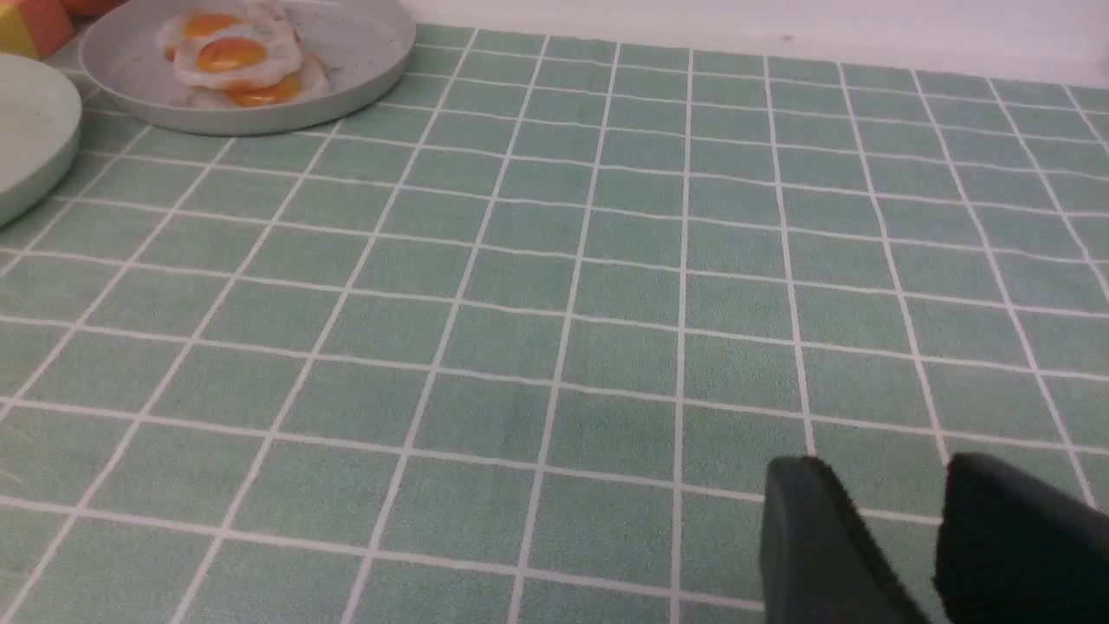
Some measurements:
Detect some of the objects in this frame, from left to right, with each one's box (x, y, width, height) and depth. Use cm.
- white plate: [0, 54, 81, 173], 41.3 cm
- white plate: [79, 0, 337, 135], 49.5 cm
- fried egg: [173, 20, 130, 71], 43.8 cm
- fried egg: [181, 54, 149, 55], 44.4 cm
- orange object: [196, 36, 71, 37], 43.9 cm
- orange object: [226, 73, 76, 34], 43.2 cm

